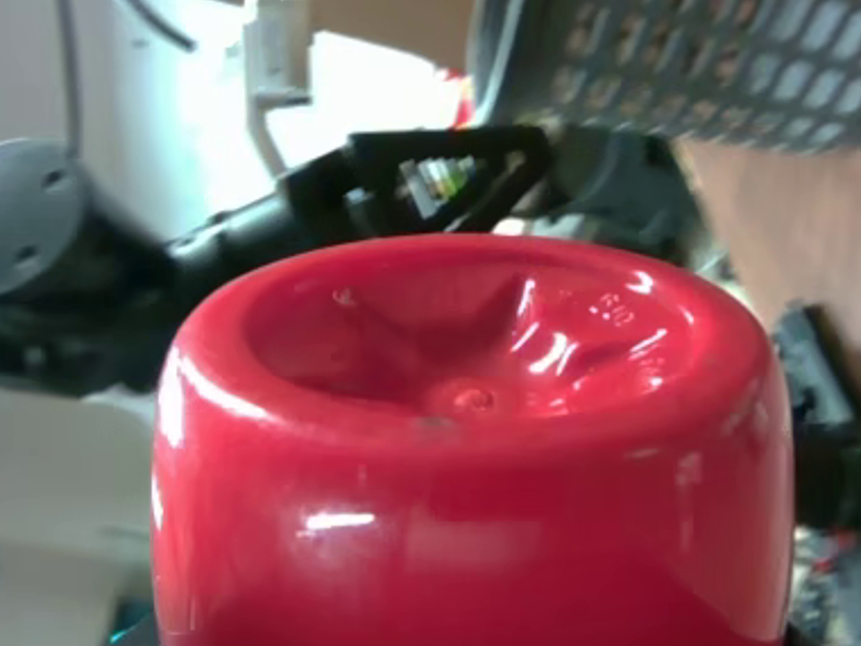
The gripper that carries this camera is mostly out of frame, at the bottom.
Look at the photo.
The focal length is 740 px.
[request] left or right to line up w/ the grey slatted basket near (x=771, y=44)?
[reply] Going by the photo, right.
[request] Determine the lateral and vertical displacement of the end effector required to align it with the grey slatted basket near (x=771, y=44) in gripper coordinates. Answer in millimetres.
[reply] The gripper should go 177 millimetres right and 55 millimetres up.
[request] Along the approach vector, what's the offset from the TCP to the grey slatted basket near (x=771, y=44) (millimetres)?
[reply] About 398 millimetres along the axis.
